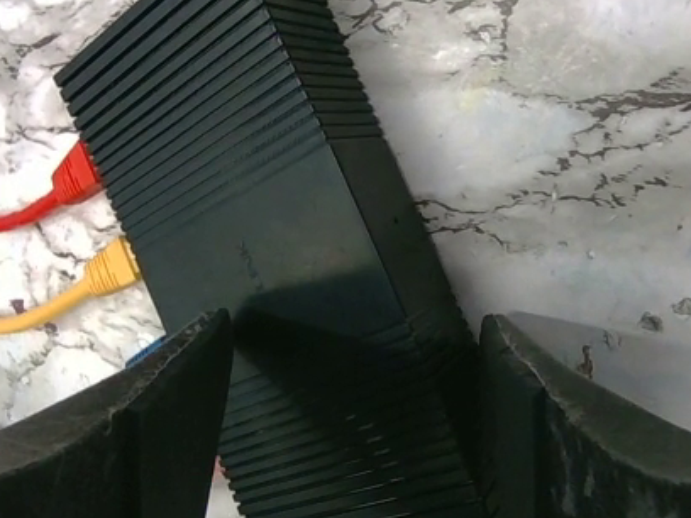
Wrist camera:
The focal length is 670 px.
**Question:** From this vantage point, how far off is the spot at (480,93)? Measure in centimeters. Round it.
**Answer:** 14 cm

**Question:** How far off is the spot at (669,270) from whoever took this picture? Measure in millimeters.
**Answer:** 129 mm

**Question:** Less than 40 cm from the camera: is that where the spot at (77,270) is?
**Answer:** yes

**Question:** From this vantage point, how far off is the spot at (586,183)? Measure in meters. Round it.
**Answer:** 0.13 m

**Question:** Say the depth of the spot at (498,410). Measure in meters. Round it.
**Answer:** 0.12 m

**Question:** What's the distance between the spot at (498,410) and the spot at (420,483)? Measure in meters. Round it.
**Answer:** 0.03 m

